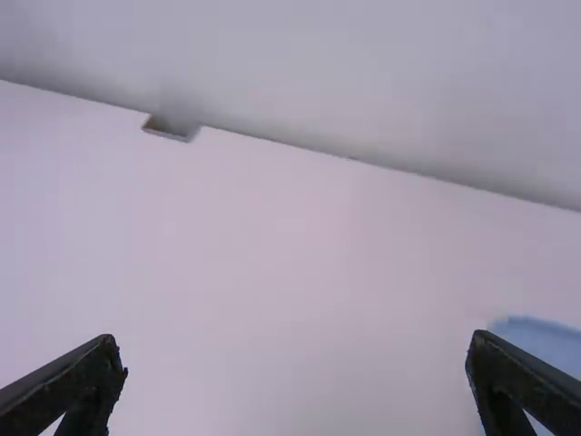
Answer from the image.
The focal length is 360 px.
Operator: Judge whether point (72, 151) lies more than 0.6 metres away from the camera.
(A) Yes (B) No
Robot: (B) No
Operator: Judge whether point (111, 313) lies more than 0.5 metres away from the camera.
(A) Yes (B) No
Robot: (B) No
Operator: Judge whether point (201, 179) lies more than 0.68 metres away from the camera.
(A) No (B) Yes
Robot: (A) No
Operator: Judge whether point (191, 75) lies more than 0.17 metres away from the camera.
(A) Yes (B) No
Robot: (A) Yes
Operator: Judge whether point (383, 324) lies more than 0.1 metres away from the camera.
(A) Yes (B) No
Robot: (A) Yes
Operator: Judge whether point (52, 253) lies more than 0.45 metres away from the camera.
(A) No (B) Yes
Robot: (A) No
